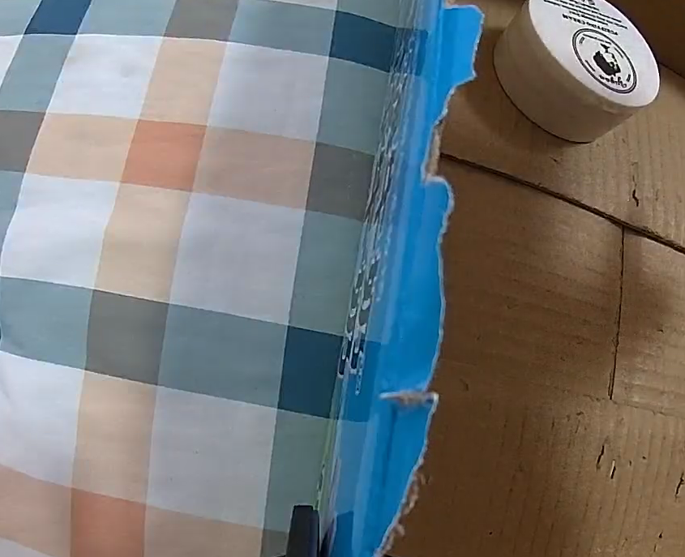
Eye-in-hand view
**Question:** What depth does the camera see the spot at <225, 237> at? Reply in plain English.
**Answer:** The camera sees the spot at <225, 237> at a depth of 183mm.

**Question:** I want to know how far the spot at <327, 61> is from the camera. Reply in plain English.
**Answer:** The spot at <327, 61> has a depth from the camera of 205mm.

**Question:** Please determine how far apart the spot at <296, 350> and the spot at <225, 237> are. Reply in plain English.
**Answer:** The spot at <296, 350> and the spot at <225, 237> are 50mm apart.

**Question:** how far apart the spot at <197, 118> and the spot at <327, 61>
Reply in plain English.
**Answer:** In the real scene, the spot at <197, 118> and the spot at <327, 61> are separated by 61mm, point to point.

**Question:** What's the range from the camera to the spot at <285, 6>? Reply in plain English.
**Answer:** The estimated depth of the spot at <285, 6> from the camera is 210mm.

